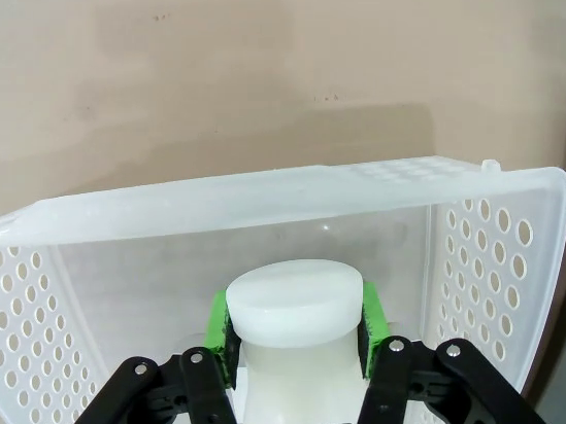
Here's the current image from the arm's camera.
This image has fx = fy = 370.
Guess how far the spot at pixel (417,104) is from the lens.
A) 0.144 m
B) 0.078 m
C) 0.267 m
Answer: A
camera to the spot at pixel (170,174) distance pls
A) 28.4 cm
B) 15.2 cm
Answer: B
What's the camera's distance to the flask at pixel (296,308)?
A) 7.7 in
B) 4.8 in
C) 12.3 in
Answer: B
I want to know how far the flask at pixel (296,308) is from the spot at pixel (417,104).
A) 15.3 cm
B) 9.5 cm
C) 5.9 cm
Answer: B
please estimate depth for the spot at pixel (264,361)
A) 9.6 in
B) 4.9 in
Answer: B
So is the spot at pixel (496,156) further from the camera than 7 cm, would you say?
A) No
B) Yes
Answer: B
